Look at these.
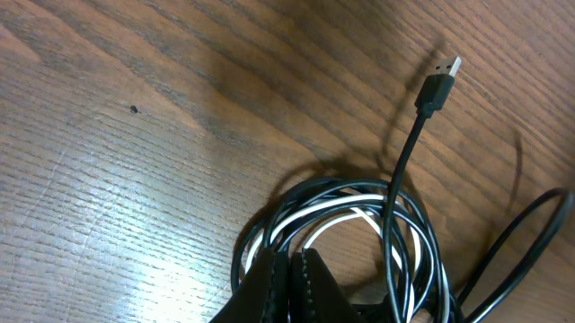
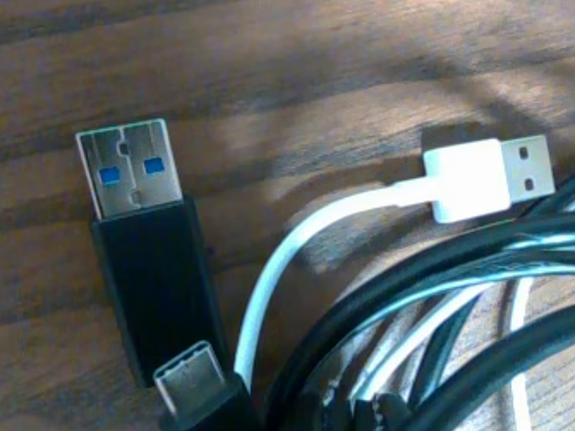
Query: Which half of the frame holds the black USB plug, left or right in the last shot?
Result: left
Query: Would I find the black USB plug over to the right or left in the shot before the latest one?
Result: right
